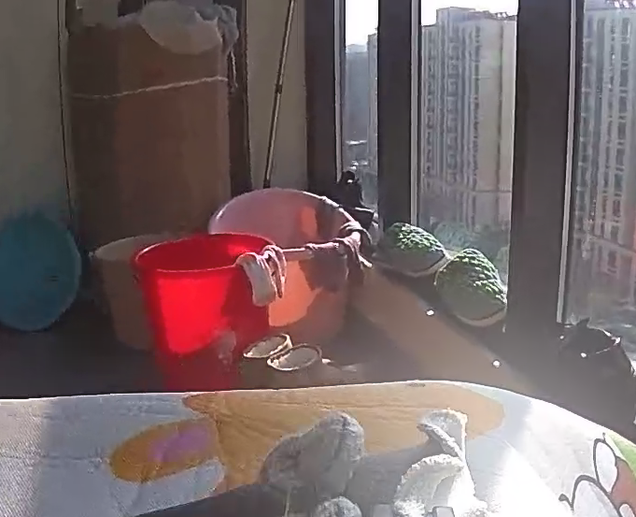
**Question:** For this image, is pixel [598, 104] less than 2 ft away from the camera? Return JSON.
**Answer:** {"answer": false}

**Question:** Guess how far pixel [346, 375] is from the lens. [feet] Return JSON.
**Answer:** {"answer_ft": 4.8}

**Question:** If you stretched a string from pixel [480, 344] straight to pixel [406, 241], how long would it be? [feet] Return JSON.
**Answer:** {"answer_ft": 1.3}

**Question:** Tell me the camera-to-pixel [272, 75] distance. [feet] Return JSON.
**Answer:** {"answer_ft": 7.6}

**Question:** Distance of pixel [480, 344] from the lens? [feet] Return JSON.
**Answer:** {"answer_ft": 4.2}

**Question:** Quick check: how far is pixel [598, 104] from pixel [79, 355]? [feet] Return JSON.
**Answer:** {"answer_ft": 4.7}

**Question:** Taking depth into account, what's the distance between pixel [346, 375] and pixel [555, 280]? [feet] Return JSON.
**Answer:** {"answer_ft": 1.7}

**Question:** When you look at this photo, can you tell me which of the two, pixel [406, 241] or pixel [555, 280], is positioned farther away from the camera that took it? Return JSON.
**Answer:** {"answer": "pixel [406, 241]"}

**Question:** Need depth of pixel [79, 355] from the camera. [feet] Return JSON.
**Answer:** {"answer_ft": 5.9}

